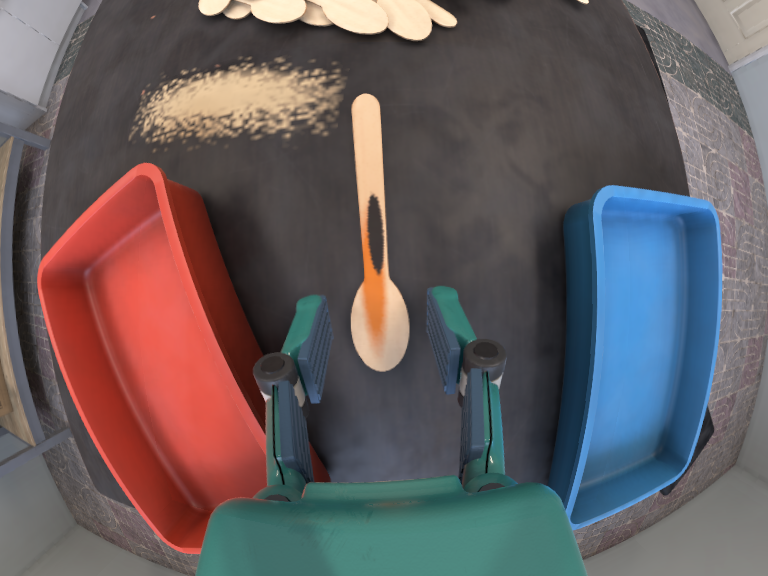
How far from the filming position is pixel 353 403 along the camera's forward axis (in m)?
0.172

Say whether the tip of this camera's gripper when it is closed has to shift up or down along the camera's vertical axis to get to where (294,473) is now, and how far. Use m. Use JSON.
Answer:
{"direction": "down", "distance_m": 0.031}

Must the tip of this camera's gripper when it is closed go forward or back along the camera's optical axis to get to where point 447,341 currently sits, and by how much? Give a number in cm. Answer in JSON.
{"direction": "back", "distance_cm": 2.8}

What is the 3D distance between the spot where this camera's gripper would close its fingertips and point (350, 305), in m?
0.038

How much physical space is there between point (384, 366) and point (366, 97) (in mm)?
154

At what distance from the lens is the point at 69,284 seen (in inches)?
5.61

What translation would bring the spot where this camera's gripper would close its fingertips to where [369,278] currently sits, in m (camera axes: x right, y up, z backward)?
(-0.005, 0.023, -0.030)

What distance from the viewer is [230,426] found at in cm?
16.8

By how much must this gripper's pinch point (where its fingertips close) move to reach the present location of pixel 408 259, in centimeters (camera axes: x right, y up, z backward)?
(1.5, 3.4, -3.2)

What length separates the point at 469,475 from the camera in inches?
2.74

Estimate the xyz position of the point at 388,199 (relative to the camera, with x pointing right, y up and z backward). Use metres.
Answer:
(0.002, 0.048, -0.165)

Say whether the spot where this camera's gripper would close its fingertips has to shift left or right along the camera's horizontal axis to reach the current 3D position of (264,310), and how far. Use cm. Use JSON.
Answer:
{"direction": "left", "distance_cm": 6.5}

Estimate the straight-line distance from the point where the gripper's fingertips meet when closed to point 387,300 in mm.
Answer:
33

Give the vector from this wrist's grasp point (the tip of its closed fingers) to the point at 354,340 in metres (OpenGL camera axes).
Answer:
(-0.014, -0.010, -0.030)

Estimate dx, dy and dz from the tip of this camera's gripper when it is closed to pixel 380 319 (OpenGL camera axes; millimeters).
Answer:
(0, 2, -32)

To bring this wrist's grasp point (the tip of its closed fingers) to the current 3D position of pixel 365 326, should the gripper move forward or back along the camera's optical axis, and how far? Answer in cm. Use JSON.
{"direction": "forward", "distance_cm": 3.1}

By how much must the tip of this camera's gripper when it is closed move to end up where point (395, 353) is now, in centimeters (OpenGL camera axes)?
(0.9, -1.7, -3.2)

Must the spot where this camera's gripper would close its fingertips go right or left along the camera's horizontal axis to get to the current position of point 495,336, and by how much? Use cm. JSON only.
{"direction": "right", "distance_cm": 6.6}
